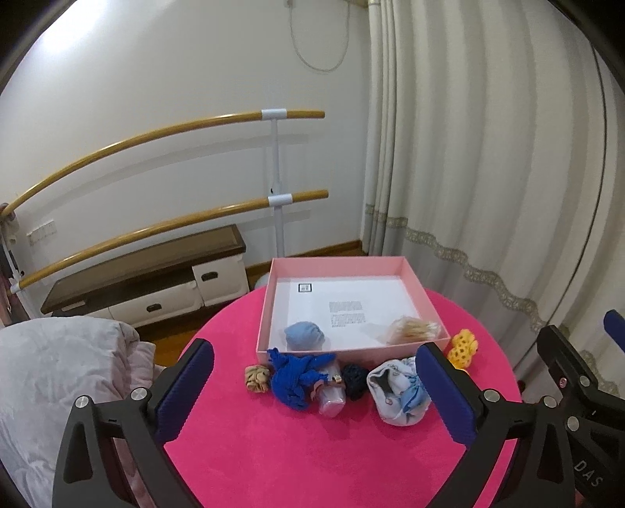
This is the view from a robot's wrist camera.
lens-to-point at [315, 401] distance - 31.5 centimeters
farther from camera (the point at [308, 148] vs the point at [193, 155]) - the point at [308, 148]
depth difference (the point at [348, 98] farther than the point at [470, 267]) - 26.2 centimeters
